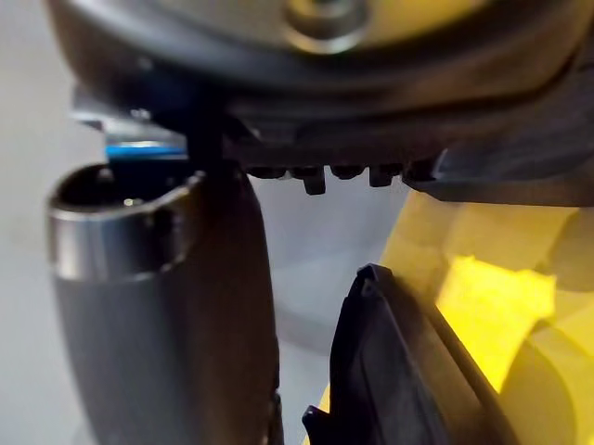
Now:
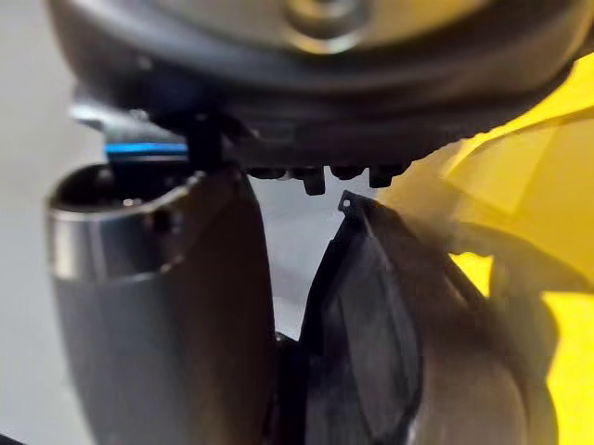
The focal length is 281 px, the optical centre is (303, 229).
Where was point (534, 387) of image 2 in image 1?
out of view
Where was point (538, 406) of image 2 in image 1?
out of view
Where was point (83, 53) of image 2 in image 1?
on the gripper
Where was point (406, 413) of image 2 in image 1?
out of view
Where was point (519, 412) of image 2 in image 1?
out of view
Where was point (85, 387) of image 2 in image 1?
on the gripper
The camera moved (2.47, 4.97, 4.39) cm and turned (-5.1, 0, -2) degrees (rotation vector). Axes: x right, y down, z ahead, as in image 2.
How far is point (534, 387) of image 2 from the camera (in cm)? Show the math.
Same point in image 1: out of view, so can't triangulate
Depth by eye: about 7.0 cm
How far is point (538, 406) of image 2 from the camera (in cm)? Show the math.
Same point in image 1: out of view, so can't triangulate
Depth by eye: about 6.7 cm
